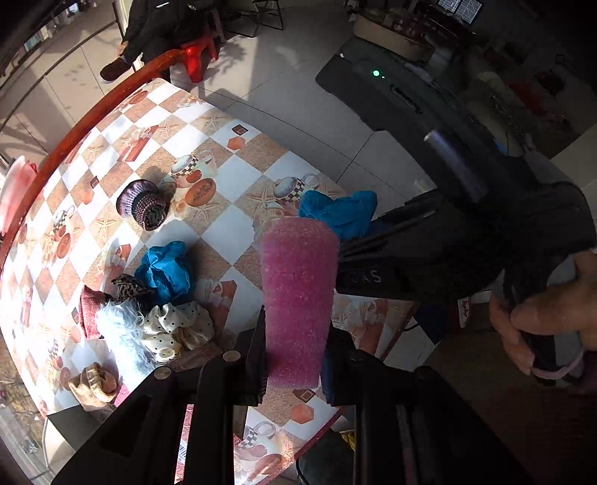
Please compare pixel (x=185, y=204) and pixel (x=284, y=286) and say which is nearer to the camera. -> pixel (x=284, y=286)
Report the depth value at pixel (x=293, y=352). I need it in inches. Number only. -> 3.3
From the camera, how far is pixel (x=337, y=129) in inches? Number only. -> 42.5
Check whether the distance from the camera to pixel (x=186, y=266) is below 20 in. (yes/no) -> yes
